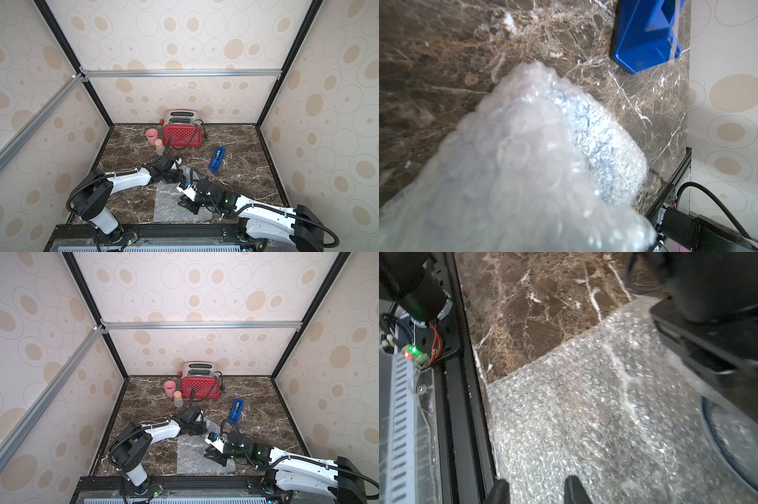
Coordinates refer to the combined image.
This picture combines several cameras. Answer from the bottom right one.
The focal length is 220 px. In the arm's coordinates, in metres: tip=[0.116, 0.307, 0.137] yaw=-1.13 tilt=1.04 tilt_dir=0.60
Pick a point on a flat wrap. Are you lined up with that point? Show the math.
Flat wrap: pixel (597, 406)
Spot straight below the gripper: (572, 499)
Offset right in the picture ≈ 0.032 m
Offset up in the picture ≈ 0.079 m
Picture right, in the arm's axes = (cos(yaw), sin(yaw)) = (cos(-1.13), sin(-1.13)) = (0.427, -0.904)
Picture up, in the arm's axes = (-sin(yaw), cos(yaw)) = (0.904, 0.427)
Move = offset right · picture right + offset up · picture up = 0.032 · (0.427, -0.904) + 0.079 · (0.904, 0.427) = (0.085, 0.005) m
Goal = tip + move = (0.116, 0.307) + (0.085, 0.005) = (0.201, 0.312) m
Length of the move = √(0.085² + 0.005²) = 0.085 m
Lined up (within 0.02 m)? 0.085 ≥ 0.02, so no
